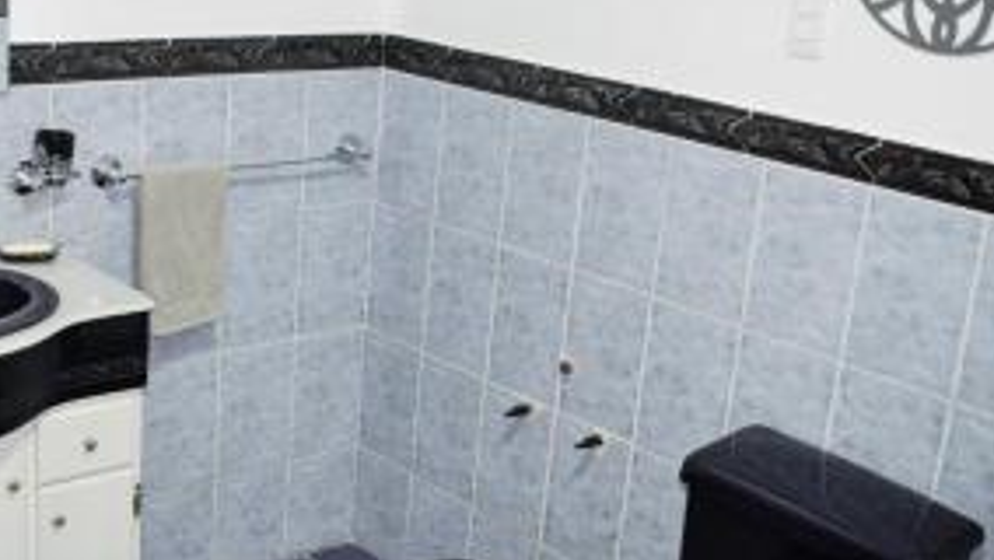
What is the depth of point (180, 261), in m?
2.912
